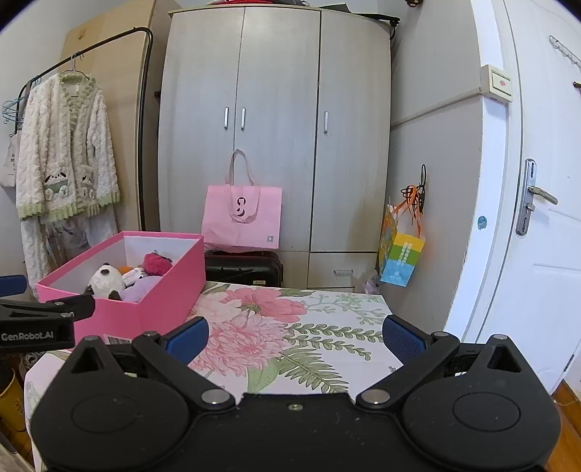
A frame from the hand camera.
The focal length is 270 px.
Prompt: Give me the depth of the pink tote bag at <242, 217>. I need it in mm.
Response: 1050mm

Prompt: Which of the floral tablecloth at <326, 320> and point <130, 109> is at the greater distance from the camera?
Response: point <130, 109>

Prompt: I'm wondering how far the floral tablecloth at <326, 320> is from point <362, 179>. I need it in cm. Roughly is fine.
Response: 88cm

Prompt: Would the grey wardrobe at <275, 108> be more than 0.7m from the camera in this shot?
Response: yes

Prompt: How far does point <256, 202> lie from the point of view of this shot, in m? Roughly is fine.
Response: 1.06m

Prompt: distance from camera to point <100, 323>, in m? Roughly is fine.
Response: 0.27m

